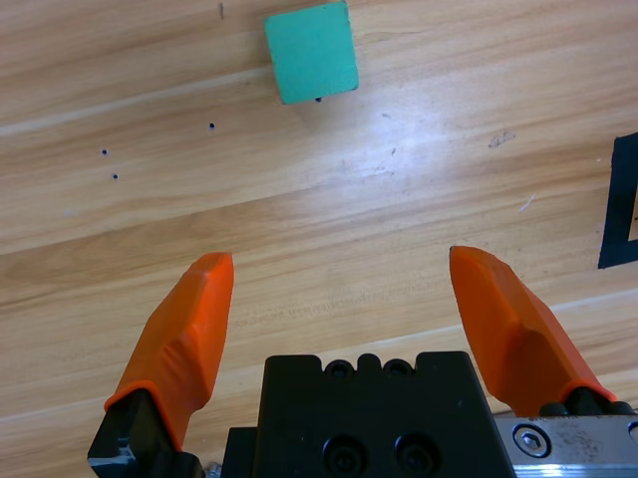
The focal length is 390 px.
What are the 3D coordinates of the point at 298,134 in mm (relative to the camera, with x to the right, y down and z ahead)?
(-12, -67, 246)

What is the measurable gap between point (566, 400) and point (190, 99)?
231 millimetres

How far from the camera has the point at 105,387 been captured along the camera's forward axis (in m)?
0.33

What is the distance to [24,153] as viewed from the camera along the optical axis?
0.24 metres

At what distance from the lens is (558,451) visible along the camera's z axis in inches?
2.63

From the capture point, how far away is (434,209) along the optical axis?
0.27 metres

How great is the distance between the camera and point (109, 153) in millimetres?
243

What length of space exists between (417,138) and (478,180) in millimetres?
53

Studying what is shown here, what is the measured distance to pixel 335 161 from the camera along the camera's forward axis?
254 mm

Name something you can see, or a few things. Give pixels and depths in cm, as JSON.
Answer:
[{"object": "black tape", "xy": [620, 204], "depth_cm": 28.0}, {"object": "green cube", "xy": [311, 51], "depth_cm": 18.8}]

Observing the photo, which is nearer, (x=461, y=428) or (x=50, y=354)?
(x=461, y=428)

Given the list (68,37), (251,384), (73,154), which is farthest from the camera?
(251,384)

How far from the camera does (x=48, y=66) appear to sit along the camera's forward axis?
22.0cm

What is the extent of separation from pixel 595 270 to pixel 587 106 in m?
0.13

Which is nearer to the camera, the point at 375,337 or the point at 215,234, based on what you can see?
the point at 215,234

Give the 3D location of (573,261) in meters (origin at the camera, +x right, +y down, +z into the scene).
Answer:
(0.196, 0.015, 0.299)

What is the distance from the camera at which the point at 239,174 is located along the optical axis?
0.25 metres

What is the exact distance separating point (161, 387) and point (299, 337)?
23.6 cm
